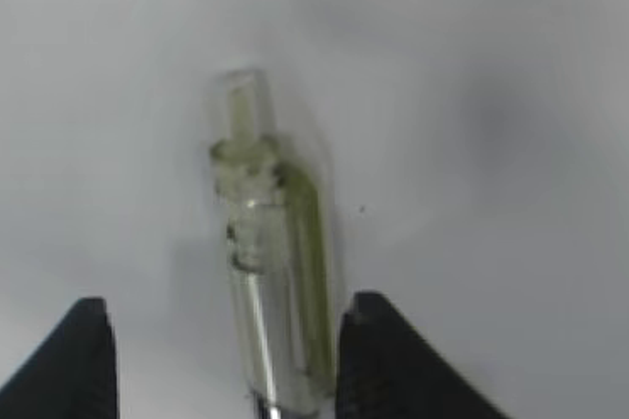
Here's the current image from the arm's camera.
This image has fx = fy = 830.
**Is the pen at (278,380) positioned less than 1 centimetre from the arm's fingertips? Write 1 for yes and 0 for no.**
0

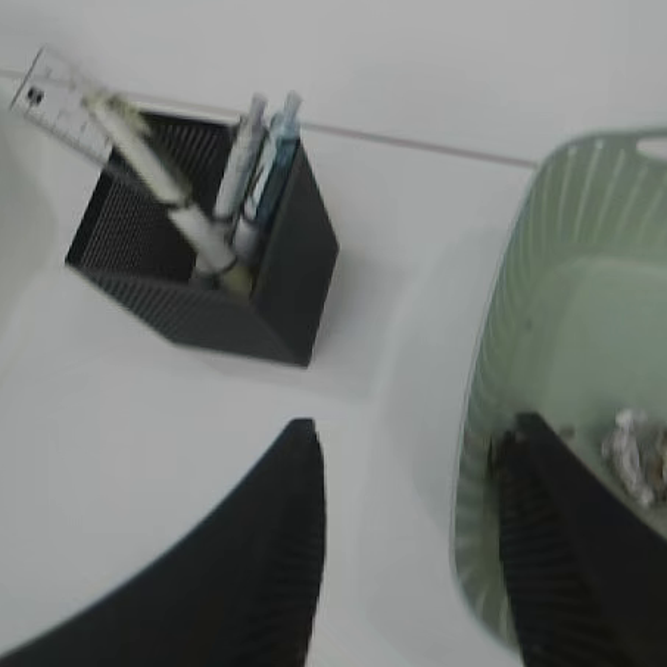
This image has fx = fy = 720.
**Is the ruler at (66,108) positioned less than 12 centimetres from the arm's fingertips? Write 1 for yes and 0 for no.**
0

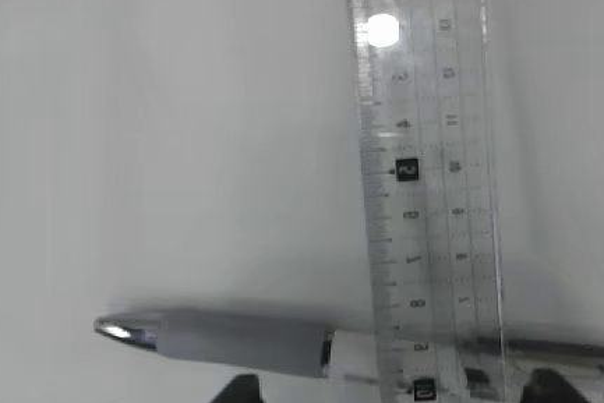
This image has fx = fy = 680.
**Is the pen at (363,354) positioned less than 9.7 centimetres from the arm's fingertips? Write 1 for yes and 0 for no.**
1

